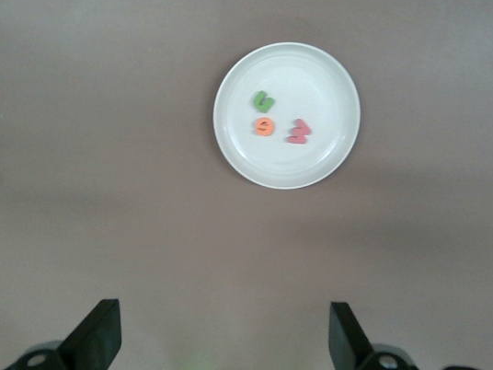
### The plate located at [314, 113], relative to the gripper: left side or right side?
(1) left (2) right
2

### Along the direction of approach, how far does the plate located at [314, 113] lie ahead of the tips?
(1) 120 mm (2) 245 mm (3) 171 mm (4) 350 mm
4

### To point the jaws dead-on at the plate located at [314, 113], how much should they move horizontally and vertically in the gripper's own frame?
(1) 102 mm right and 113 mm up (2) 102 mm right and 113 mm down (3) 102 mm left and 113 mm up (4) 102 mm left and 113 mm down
1

